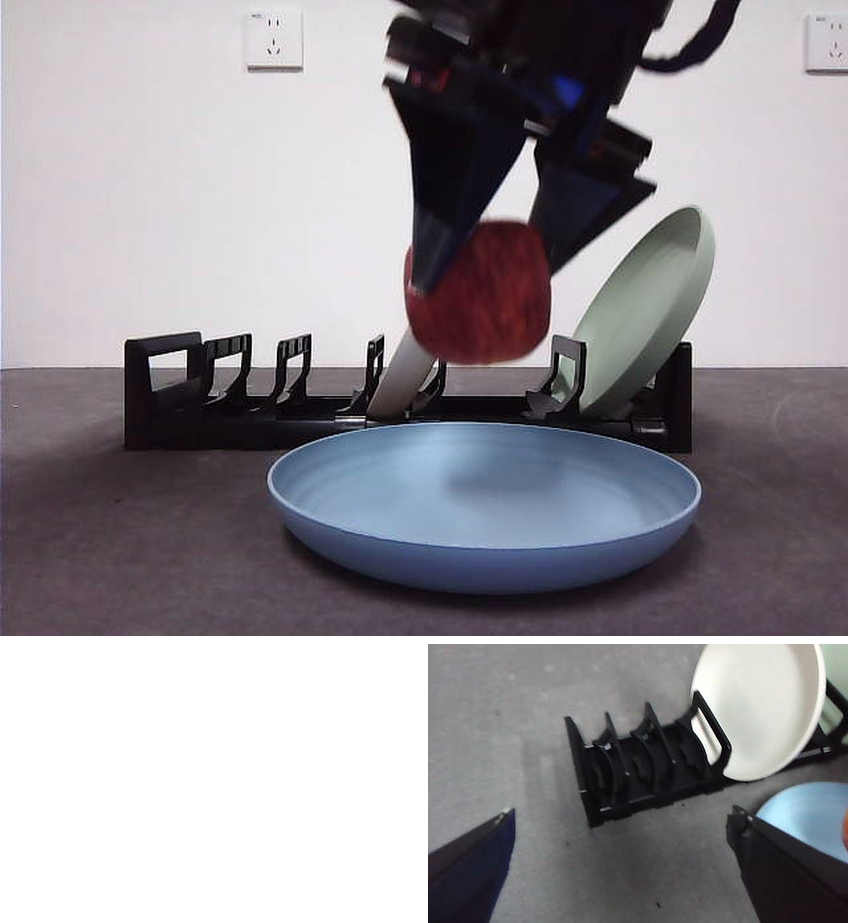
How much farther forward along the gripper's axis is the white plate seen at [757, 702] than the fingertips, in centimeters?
31.8
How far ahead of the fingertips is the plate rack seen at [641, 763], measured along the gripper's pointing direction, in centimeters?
33.8
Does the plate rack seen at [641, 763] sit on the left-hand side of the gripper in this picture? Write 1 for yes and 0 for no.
0
